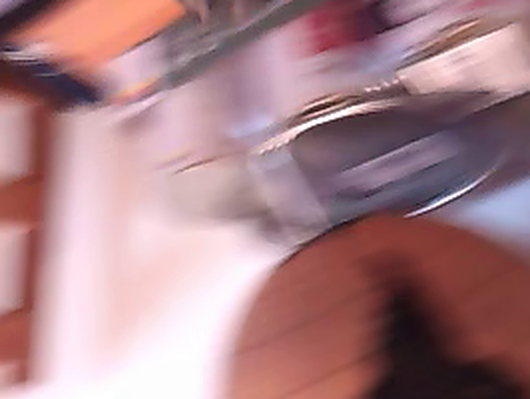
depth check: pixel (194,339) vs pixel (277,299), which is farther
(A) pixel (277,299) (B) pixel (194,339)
B
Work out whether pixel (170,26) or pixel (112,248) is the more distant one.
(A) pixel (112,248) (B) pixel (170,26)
A
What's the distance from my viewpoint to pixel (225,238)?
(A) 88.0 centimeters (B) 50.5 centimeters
A
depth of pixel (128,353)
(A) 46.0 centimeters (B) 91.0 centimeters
B
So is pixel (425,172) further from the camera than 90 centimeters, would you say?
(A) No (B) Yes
A
